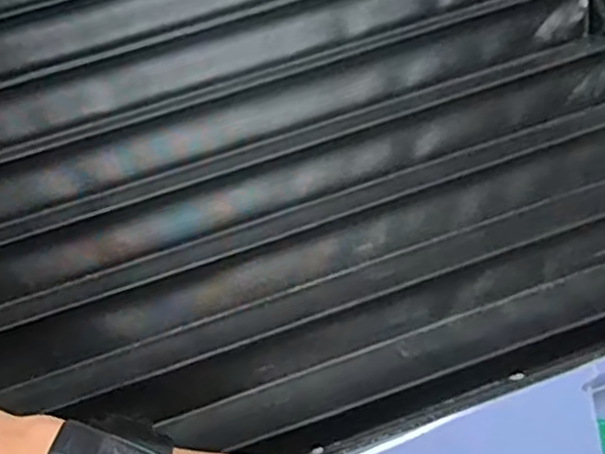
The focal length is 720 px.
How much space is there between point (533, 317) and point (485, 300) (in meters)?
0.026

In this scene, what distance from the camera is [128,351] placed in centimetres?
36.2

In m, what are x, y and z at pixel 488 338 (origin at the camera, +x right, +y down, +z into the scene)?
(0.096, 0.060, 0.388)

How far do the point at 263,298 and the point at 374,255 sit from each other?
6.4 centimetres

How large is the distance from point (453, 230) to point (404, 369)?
8.1 cm

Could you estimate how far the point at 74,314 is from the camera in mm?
356

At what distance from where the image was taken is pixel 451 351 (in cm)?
38.3

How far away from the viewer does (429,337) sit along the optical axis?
1.262 ft

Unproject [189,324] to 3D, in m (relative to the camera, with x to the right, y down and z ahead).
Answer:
(-0.059, 0.052, 0.372)

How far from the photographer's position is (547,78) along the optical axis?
1.448 ft

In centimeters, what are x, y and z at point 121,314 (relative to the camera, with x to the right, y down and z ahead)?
(-9.4, 4.6, 36.3)

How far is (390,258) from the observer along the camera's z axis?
0.398 meters

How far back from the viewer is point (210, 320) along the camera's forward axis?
0.374m

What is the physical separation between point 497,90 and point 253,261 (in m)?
0.173

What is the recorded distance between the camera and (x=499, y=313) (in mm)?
393

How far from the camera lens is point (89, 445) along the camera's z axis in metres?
0.220

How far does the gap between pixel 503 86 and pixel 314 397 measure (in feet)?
0.681

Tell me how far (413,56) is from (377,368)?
0.185 meters
